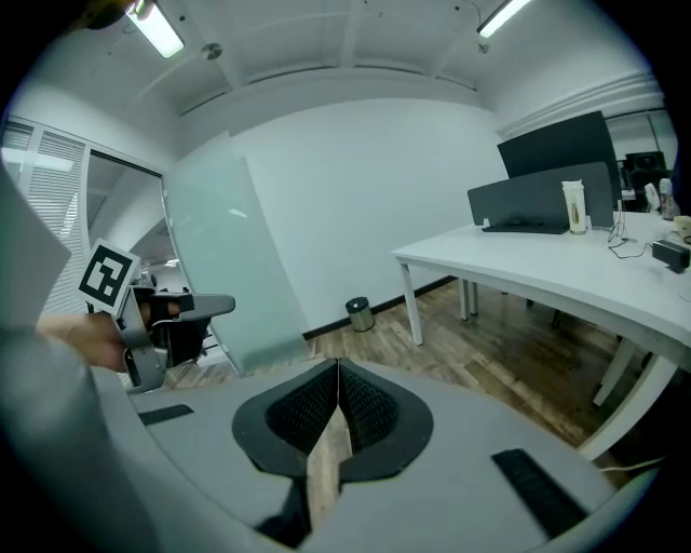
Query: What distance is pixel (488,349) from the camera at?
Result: about 84.1 cm
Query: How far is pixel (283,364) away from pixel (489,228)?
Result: about 197.0 cm
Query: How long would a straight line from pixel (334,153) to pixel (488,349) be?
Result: about 217.7 cm
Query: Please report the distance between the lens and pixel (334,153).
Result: about 147.5 cm
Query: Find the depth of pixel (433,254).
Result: about 68.7 cm
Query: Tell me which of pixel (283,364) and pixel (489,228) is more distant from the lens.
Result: pixel (283,364)
